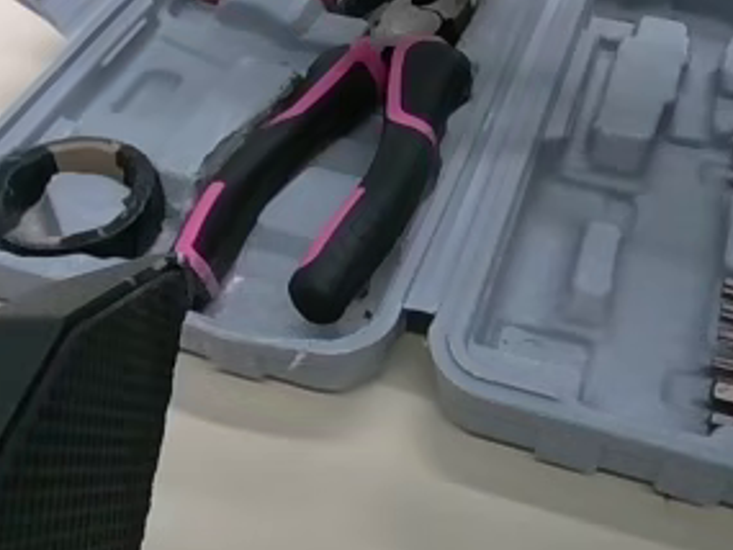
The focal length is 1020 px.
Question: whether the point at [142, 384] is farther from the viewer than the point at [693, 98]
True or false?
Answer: False

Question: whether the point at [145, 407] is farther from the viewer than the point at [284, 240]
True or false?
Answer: False

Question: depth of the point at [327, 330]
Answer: Around 0.239 metres

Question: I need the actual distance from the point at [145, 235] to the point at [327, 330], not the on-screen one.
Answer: Around 0.054 metres

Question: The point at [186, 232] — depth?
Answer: Around 0.249 metres

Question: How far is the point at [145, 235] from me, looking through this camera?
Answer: Around 0.256 metres

